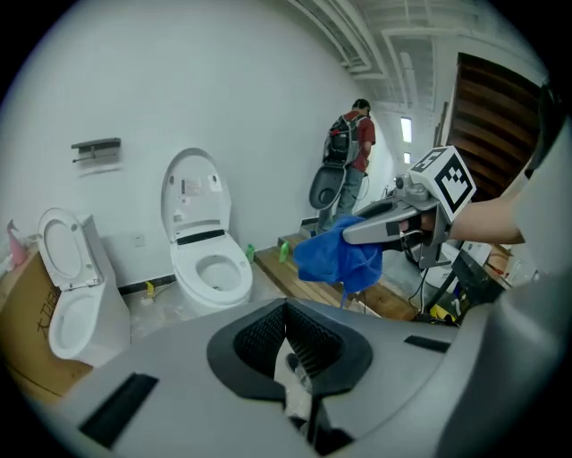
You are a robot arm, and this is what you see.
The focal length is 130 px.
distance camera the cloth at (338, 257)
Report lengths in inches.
7.5 inches.

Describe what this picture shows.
A fisheye view of a white-walled room with toilets along the wall, a person wearing a backpack in the background, and a hand-held gripper with a marker cube on it.

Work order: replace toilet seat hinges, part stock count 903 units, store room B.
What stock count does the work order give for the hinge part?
The work order gives a stock count of 903 units.

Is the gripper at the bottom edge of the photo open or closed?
Slightly open

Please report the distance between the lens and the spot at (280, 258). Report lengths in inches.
Depth: 52.4 inches.

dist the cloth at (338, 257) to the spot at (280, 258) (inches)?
It comes to 46.1 inches.

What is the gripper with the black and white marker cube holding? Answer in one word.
Cloth

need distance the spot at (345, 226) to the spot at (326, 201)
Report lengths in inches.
That's roughly 39.9 inches.

